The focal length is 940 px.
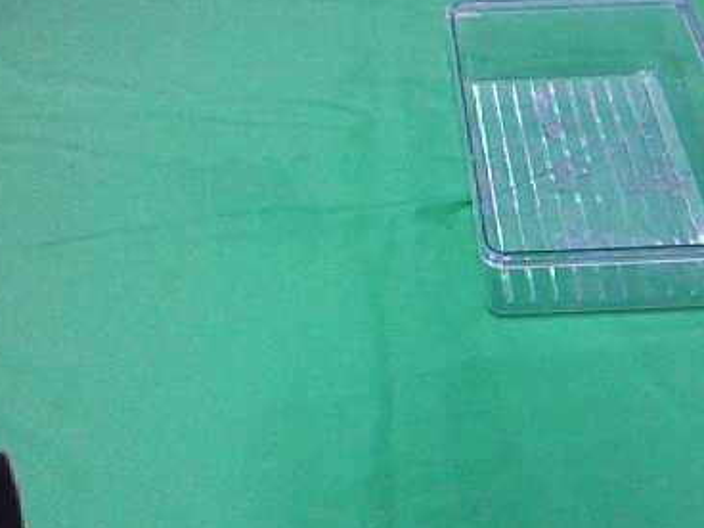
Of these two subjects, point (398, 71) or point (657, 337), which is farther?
point (398, 71)

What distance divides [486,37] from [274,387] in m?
0.245

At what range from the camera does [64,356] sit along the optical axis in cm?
43.6

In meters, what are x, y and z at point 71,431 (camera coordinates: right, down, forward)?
(-0.119, 0.072, 0.411)

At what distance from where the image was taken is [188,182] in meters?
0.505

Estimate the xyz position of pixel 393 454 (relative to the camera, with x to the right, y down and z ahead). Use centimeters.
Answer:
(1.7, 8.0, 39.7)

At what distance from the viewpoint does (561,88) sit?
0.542 meters

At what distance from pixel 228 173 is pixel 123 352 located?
121 millimetres

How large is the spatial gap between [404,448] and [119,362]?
13.6 cm

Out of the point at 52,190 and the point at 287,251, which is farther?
the point at 52,190

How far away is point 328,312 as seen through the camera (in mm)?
446

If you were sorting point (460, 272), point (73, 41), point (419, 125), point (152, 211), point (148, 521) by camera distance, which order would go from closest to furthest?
1. point (148, 521)
2. point (460, 272)
3. point (152, 211)
4. point (419, 125)
5. point (73, 41)

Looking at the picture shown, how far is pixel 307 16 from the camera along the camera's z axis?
1.960 feet

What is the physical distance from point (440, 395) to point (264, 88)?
0.752 ft

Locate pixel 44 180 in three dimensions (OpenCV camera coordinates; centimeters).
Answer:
(-16.2, -4.4, 51.0)

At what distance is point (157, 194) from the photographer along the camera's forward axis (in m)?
0.501

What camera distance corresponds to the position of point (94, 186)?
19.90 inches

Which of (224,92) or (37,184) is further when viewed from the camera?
(224,92)

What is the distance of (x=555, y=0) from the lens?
1.720 feet

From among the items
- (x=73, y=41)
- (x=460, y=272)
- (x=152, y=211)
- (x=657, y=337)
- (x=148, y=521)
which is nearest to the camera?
(x=148, y=521)

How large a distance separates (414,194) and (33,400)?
0.209 metres

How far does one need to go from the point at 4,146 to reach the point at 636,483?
1.218ft

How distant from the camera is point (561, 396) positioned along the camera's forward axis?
41.0 centimetres
